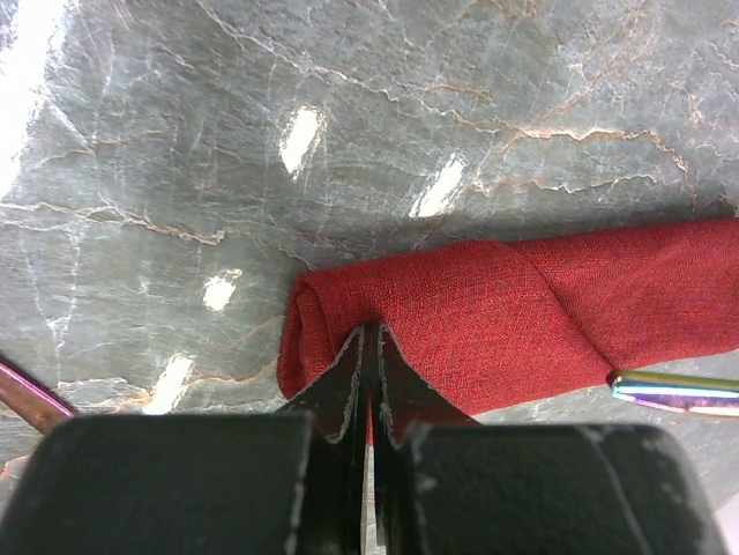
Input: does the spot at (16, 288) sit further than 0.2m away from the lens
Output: No
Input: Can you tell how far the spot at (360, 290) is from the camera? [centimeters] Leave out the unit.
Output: 14.4
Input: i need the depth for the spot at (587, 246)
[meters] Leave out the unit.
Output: 0.180
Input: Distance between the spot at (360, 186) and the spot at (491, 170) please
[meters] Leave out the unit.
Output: 0.049
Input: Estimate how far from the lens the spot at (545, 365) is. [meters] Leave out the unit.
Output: 0.191
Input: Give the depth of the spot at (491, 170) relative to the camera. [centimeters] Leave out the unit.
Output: 16.0
